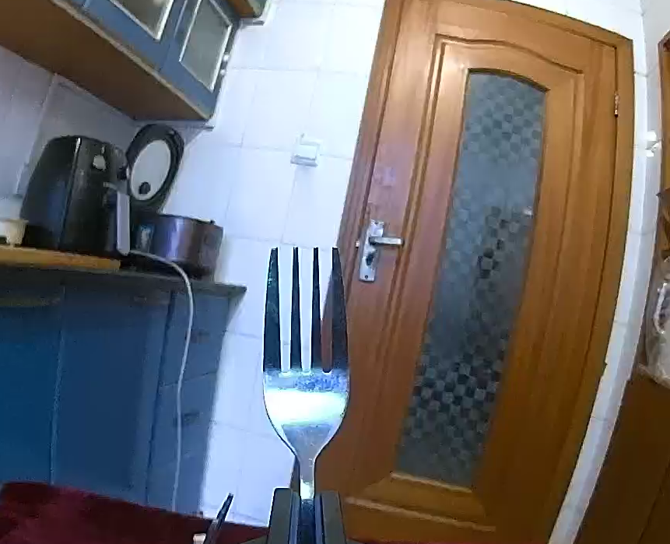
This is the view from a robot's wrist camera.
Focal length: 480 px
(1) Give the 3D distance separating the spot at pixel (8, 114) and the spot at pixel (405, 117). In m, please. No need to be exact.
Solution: 1.11 m
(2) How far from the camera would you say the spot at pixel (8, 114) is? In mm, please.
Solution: 991 mm
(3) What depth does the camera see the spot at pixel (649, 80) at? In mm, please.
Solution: 1311 mm
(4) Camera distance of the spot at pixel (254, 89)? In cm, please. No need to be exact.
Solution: 152 cm
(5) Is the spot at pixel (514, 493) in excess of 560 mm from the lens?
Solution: Yes
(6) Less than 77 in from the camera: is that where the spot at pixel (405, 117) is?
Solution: Yes
